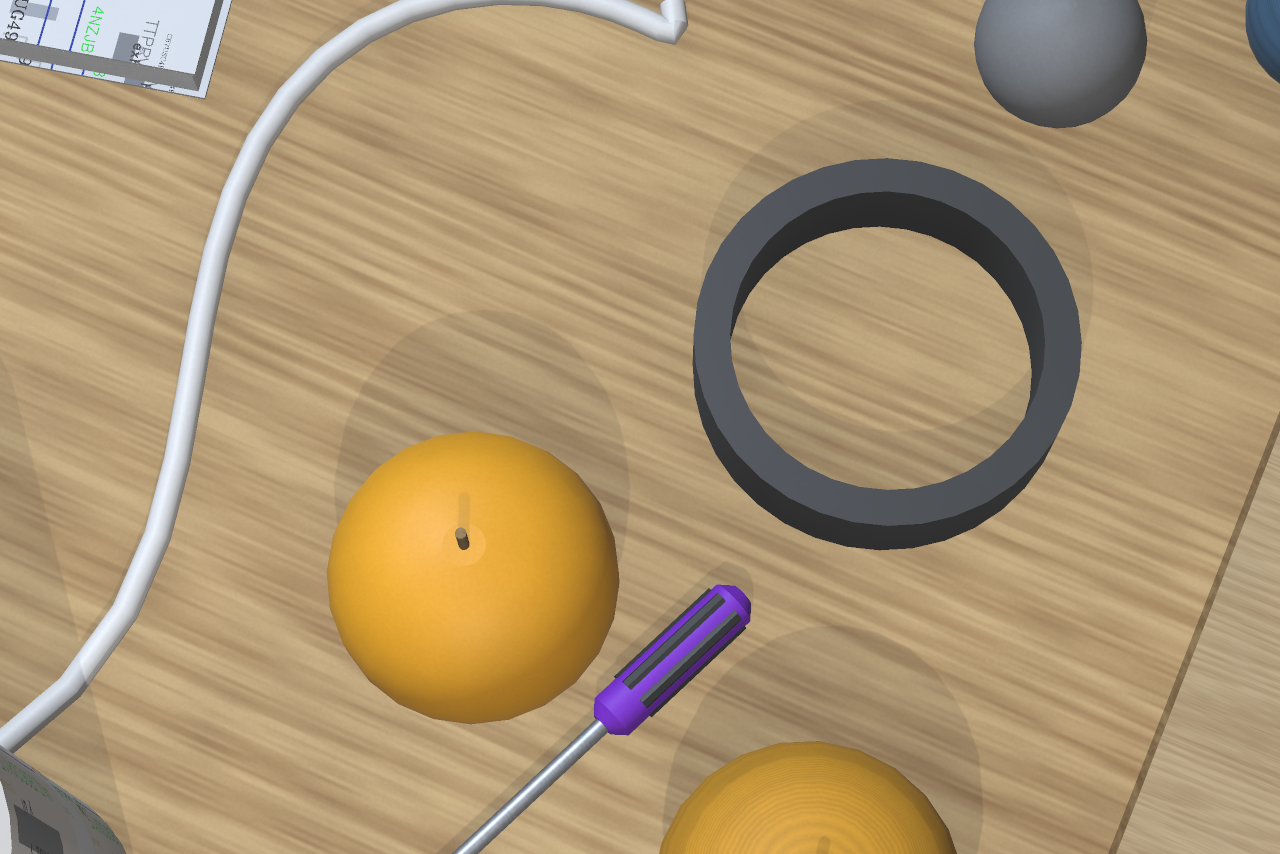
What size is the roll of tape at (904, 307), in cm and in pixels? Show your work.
True size: about 9.6 cm
Edges: (795, 527), (969, 178)
Apparent size = sqrt((969 - 795)^2 + (527 - 178)^2) = 390 px
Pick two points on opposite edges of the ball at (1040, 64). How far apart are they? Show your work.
True size: about 4.0 cm
Edges: (977, 64), (1142, 64)
Apparent size = 1142 - 977 = 165 px
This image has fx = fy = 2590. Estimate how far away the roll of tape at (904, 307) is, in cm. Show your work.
Distance from the camera = focal length * true size / apparent size = 2590 * 9.6 / 390 = 63.8 cm
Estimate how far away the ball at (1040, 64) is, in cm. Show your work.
Distance from the camera = focal length * true size / apparent size = 2590 * 4.0 / 165 = 62.8 cm
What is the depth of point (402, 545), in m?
0.574
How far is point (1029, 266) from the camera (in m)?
0.630
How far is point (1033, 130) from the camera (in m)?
0.667
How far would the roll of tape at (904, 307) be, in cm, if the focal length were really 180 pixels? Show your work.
Distance from the camera = focal length * true size / apparent size = 180 * 9.6 / 390 = 4.4 cm
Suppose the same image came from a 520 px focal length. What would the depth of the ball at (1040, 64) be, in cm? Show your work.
Distance from the camera = focal length * true size / apparent size = 520 * 4.0 / 165 = 12.6 cm
